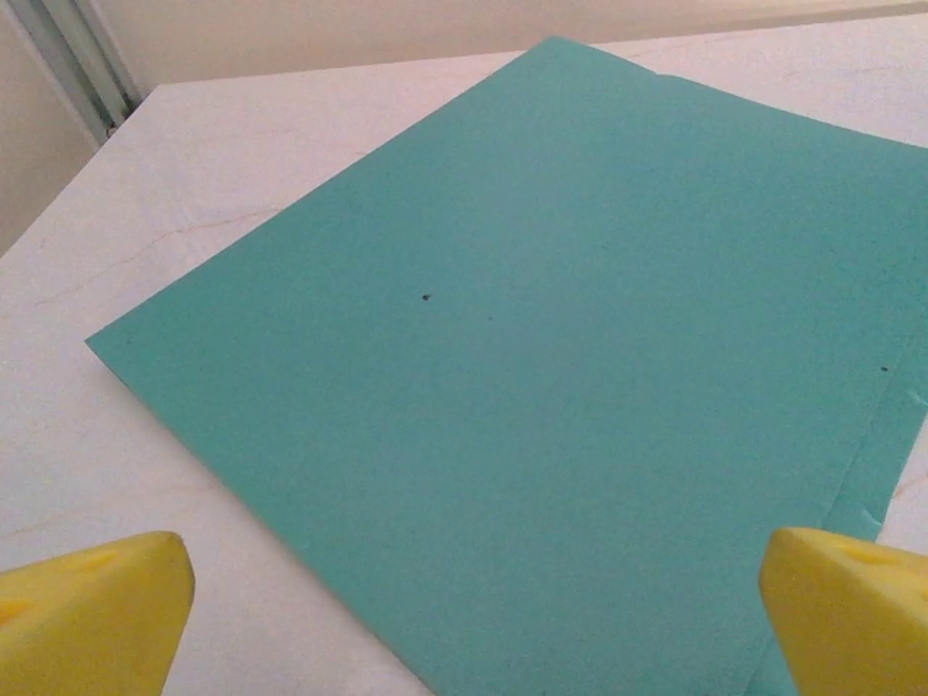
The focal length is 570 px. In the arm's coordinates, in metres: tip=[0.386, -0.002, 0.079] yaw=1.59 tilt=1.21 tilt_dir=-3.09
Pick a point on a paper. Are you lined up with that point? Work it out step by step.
Paper: at (590, 337)
Spot straight below the gripper: (498, 672)
Gap right in the image: about 0.039 m
Gap up in the image: about 0.109 m
Image right, in the arm's axes = (cos(yaw), sin(yaw)) = (cos(1.59), sin(1.59)) = (-0.019, 1.000)
Image up, in the arm's axes = (-sin(yaw), cos(yaw)) = (-1.000, -0.019)
Move = gap right * image right + gap up * image up = 0.039 * (-0.019, 1.000) + 0.109 * (-1.000, -0.019) = (-0.110, 0.037) m
Target = tip + move = (0.386, -0.002) + (-0.110, 0.037) = (0.276, 0.035) m
Length of the move = sqrt((-0.110)^2 + 0.037^2) = 0.116 m
Lined up (within 0.02 m)? 0.116 >= 0.02, so no
